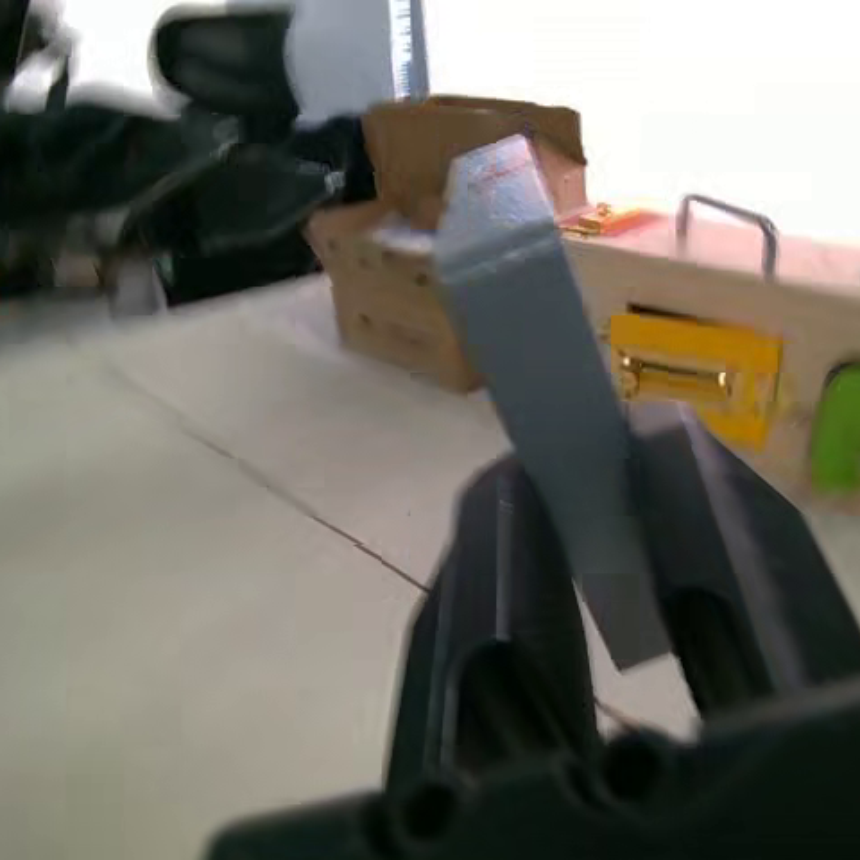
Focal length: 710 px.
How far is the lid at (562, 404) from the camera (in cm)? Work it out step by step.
True span: about 1.4 cm
Edge pixels: (504, 424), (613, 387)
Span in pixels = sqrt((613 - 504)^2 + (424 - 387)^2) = 115 px
Distance = focal length * true span / span in pixels = 710 * 1.4 / 115 = 8.6 cm
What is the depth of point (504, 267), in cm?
7.8
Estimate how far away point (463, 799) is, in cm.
5.6
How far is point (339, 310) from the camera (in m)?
0.65
